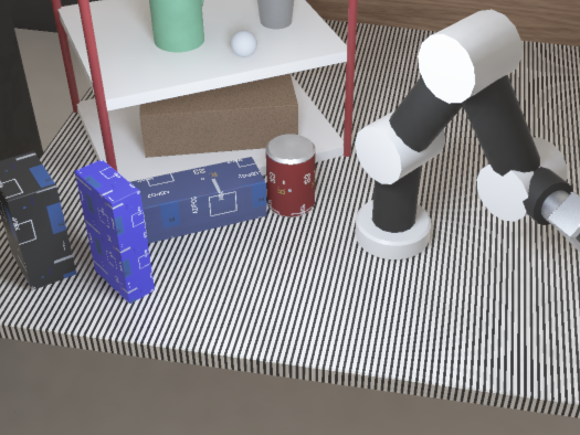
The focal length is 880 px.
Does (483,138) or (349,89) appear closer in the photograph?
(483,138)

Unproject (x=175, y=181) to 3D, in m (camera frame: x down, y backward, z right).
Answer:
(-0.053, -1.323, -0.169)

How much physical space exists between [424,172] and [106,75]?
20.65 inches

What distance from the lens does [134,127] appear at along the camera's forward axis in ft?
4.982

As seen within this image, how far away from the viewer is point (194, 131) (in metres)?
1.432

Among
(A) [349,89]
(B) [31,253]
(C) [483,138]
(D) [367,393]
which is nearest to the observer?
(C) [483,138]

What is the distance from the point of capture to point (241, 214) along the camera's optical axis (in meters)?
1.345

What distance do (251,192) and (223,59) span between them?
0.206 m

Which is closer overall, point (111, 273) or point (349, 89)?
point (111, 273)

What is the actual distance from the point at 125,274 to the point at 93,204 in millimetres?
102

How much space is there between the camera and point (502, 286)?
4.073ft

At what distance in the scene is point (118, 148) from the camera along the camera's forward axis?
147.2cm

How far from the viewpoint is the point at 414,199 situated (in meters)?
1.254

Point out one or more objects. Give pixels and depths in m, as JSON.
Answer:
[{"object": "box", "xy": [221, 118], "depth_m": 1.422}, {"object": "can", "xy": [291, 174], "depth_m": 1.304}, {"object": "ball", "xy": [243, 43], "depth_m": 1.314}]

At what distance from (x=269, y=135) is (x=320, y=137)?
0.313 ft

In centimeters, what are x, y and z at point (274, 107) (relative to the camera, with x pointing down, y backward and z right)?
(-17.6, -142.1, -2.4)

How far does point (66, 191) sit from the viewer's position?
141.5 centimetres

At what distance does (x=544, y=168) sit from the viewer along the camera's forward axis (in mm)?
1150
